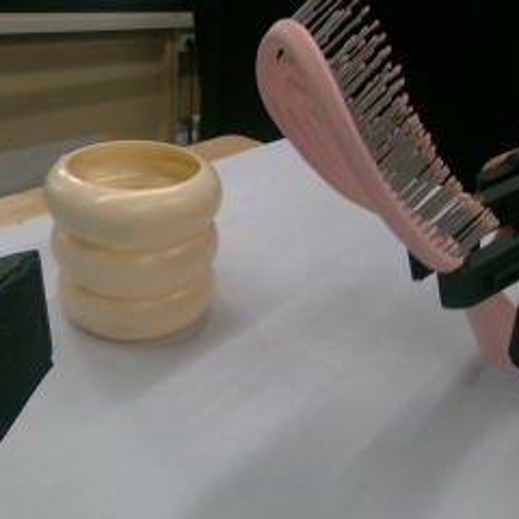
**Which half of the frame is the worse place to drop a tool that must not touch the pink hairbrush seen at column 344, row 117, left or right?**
Right.

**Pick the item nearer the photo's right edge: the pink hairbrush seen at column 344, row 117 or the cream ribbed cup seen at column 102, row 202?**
The pink hairbrush.

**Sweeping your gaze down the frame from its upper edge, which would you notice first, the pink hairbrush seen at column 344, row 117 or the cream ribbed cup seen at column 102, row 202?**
The pink hairbrush.

